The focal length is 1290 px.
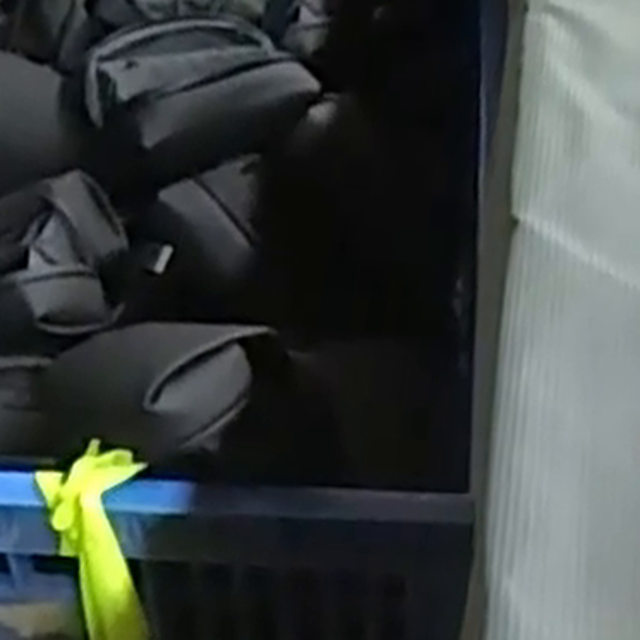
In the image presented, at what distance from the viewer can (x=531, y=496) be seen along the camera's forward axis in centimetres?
42.1

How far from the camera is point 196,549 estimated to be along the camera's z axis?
2.759 feet

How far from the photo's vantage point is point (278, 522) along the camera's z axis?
2.658 ft

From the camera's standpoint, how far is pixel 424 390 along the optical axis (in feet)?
3.443

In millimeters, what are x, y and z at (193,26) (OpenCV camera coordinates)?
(-111, -259, 1142)

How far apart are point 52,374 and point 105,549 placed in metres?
0.198

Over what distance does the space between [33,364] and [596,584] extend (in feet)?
2.097

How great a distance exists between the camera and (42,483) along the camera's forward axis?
825 mm

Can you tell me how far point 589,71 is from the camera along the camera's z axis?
61.5 centimetres

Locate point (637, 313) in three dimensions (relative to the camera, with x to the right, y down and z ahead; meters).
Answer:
(0.122, -0.002, 0.489)

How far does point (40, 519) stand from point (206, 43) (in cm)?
48.2

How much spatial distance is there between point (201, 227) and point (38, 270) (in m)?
0.140

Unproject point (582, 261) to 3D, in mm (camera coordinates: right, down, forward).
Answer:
(105, -23, 511)

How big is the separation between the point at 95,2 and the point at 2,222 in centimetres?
25.6

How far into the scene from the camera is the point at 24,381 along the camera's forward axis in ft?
3.196

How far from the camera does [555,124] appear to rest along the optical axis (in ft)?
1.908

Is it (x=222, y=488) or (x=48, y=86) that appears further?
(x=48, y=86)

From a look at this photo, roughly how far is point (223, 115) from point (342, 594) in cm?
38.7

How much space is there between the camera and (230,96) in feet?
3.381

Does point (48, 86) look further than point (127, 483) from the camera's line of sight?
Yes
